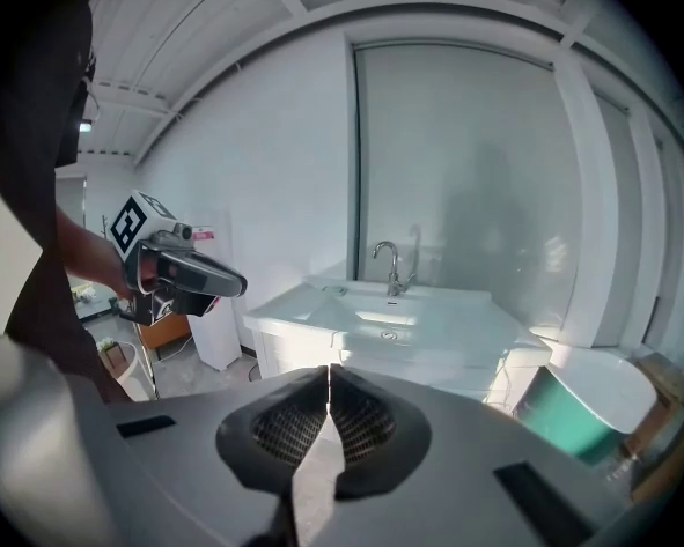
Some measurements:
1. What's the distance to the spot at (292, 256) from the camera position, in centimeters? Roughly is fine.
100 cm
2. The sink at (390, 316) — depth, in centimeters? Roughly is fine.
79 cm
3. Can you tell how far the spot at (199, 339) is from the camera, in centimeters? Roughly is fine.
109 cm
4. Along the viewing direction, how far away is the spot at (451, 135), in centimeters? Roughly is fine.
74 cm
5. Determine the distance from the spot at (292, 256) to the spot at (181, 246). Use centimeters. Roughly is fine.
82 cm
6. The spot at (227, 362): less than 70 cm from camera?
No
